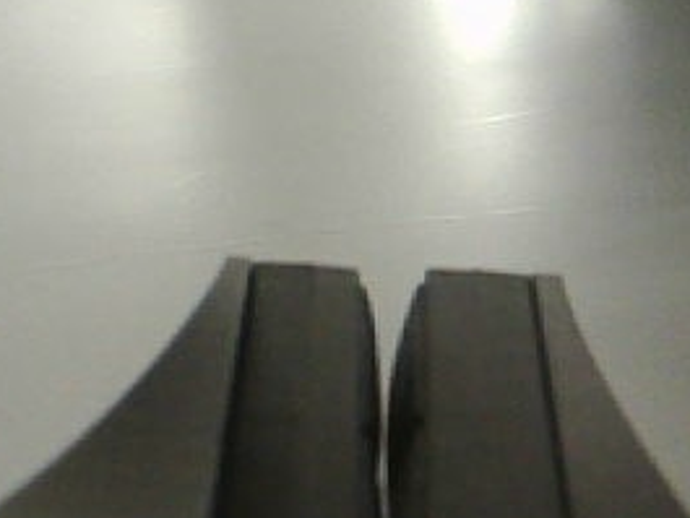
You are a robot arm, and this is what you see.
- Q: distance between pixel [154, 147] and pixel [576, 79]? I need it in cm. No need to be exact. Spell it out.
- Seventy-seven centimetres.
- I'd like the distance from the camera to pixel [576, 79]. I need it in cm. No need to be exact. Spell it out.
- Two hundred thirty-one centimetres.
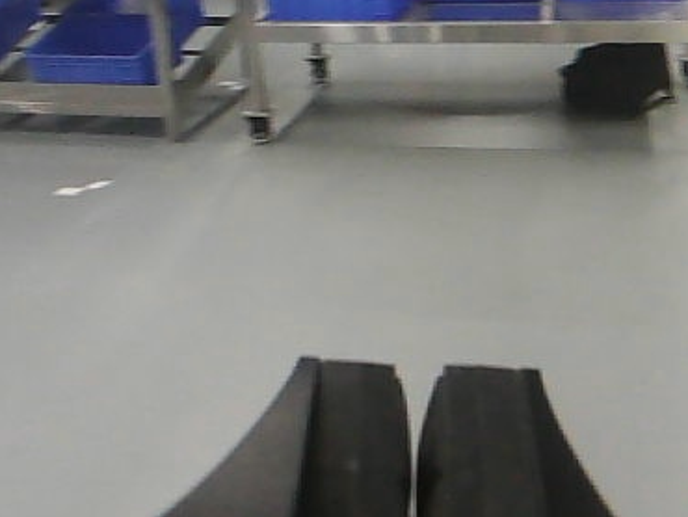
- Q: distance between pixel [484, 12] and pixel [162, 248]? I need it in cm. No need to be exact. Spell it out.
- One hundred thirty centimetres.
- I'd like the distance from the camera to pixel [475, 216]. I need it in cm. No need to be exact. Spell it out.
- Two hundred thirty-five centimetres.
